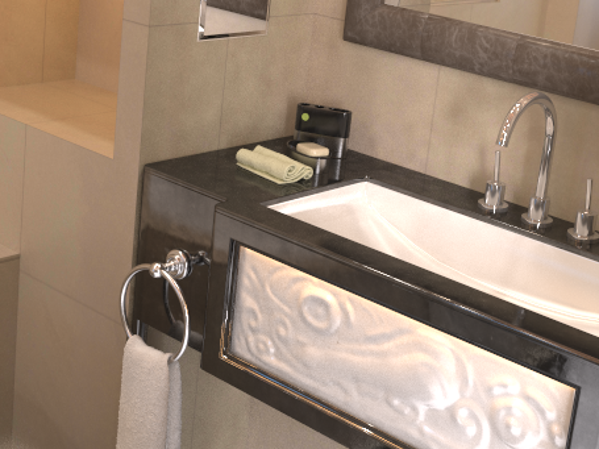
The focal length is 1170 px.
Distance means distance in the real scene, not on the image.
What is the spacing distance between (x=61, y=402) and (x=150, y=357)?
1.49 ft

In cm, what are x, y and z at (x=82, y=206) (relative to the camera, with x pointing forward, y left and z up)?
(249, 46, 4)

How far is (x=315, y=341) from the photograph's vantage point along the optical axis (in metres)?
2.09

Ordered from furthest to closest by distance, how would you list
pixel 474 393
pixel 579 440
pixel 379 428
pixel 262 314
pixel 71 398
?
pixel 71 398 > pixel 262 314 > pixel 379 428 > pixel 474 393 > pixel 579 440

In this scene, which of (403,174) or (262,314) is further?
(403,174)

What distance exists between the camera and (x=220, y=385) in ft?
9.06

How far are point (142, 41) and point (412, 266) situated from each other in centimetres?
73

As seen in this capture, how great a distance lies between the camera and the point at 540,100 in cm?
211

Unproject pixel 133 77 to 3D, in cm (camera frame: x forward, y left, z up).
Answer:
(231, 33, 29)

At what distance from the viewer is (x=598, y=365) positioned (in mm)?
1691

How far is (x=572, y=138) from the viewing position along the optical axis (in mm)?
2252

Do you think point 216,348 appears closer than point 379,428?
No

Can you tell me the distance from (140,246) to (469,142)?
2.33ft

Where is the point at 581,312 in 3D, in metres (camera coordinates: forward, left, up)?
(2.14, -0.51, -0.16)

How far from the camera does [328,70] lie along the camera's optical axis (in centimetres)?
262

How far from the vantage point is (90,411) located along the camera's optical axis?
2.60 metres

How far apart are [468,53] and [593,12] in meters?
0.27

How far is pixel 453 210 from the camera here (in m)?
2.31

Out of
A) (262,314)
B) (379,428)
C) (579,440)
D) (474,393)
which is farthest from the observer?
(262,314)

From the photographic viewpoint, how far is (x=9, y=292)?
2.69 meters

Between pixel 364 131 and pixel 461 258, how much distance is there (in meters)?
0.44

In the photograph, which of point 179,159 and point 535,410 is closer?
point 535,410

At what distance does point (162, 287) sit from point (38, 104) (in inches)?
25.7
